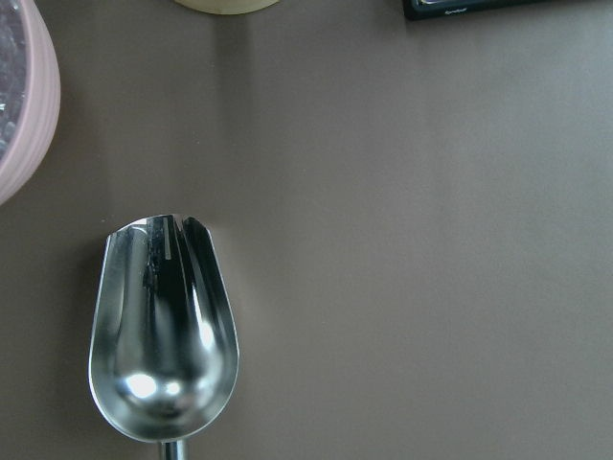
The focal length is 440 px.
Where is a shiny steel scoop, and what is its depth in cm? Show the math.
Position in the image: (165, 349)
Edges: (153, 441), (181, 217)
Size in the image = sqrt((181 - 153)**2 + (441 - 217)**2) = 226 px
Actual size ~ 14.9 cm
Depth = focal length * actual size / size in the image = 440 * 14.9 / 226 = 29.0 cm
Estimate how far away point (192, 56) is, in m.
0.320
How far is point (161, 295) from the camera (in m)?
0.309
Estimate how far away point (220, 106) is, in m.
0.322
